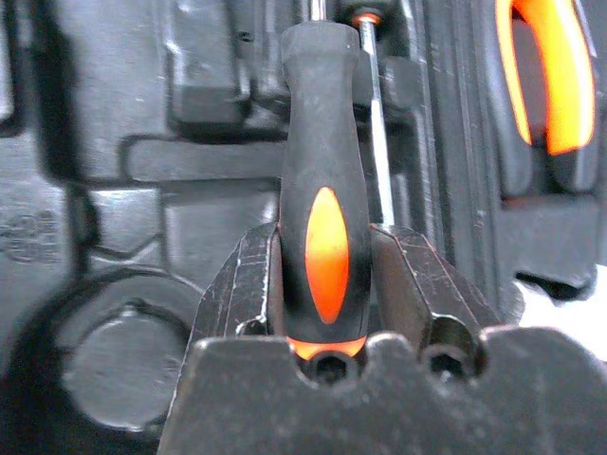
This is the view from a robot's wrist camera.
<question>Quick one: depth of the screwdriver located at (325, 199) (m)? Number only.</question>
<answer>0.086</answer>
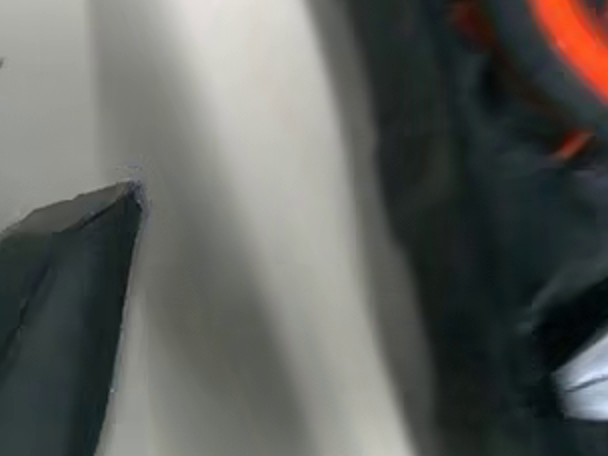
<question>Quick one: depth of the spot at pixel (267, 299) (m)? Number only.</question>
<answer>0.122</answer>
